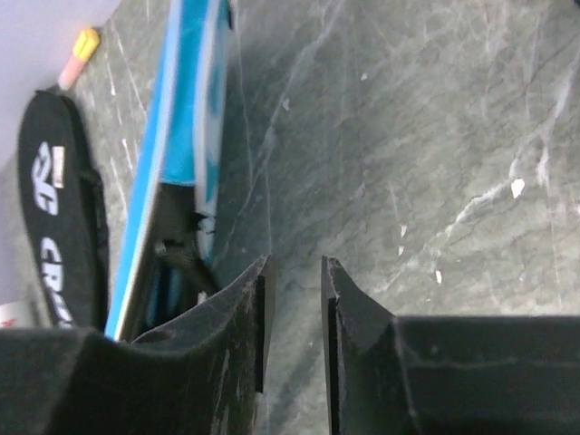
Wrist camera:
Prompt: In the actual world, pixel (207, 98) is how far from pixel (522, 392)? Give it in meters.
Response: 0.18 m

Prompt: Is pixel (314, 257) less than 0.25 m out from the lens? True or false?
Response: False

Prompt: distance from camera to pixel (284, 169)? Give it in meters.
Response: 0.34 m

